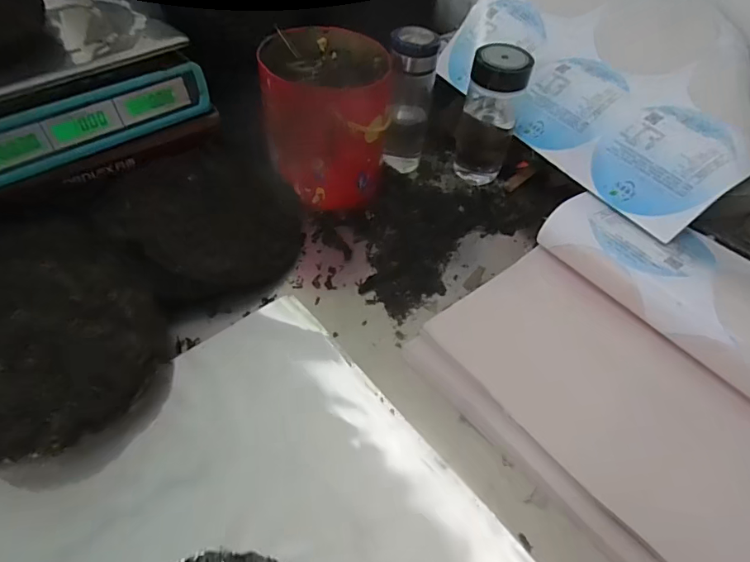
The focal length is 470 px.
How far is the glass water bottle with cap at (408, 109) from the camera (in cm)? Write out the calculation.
Endpoints: (416, 26), (407, 174)
Actual span ≈ 20.9 cm
Apparent span = √((416 − 407)² + (174 − 26)²) = 148 px
Distance from the camera = focal length × actual span ÷ apparent span = 470 × 20.9 ÷ 148 = 66.4 cm
